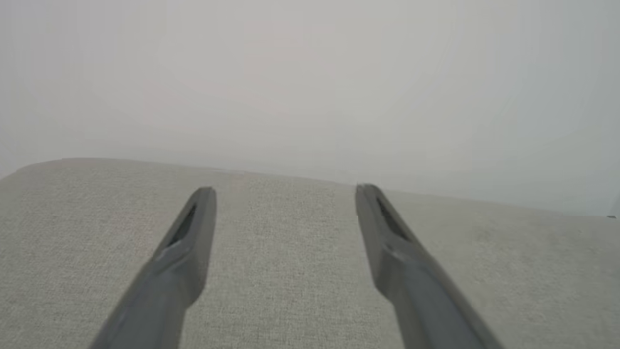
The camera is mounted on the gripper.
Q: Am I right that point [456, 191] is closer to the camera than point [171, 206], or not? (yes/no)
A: no
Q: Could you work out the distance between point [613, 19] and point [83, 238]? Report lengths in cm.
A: 79.3 centimeters
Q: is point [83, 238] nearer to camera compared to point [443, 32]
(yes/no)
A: yes
